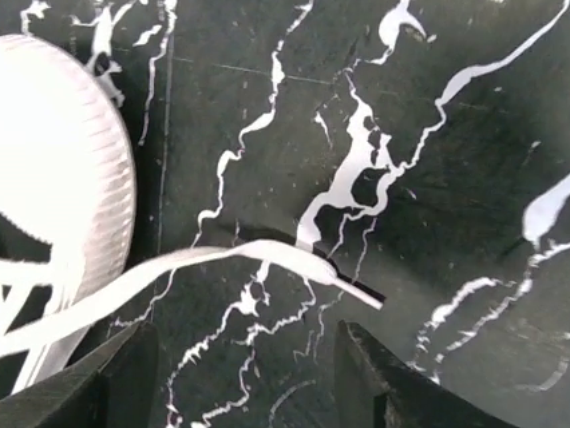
fingertip-to-shoe @ [6, 249] lateral offset: left: 83 millimeters
fingertip plane to the shoe @ [6, 249]: 51 millimeters
